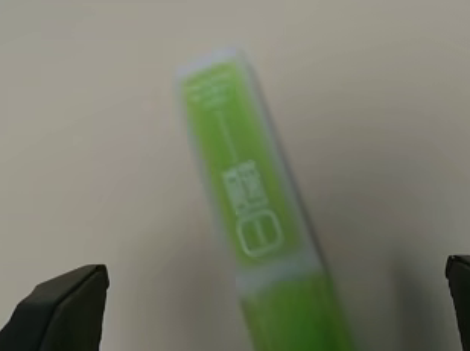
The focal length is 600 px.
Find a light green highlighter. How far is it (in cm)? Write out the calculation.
Position in the image: (291, 309)
Opposite edges: (227, 246), (305, 218)
Apparent size = sqrt((305 - 227)**2 + (246 - 218)**2) = 83 px
Real size ~ 2.4 cm
Distance = focal length * real size / apparent size = 600 * 2.4 / 83 = 17.3 cm
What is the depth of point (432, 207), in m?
0.167
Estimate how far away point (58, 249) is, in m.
0.194
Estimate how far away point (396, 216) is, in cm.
16.9
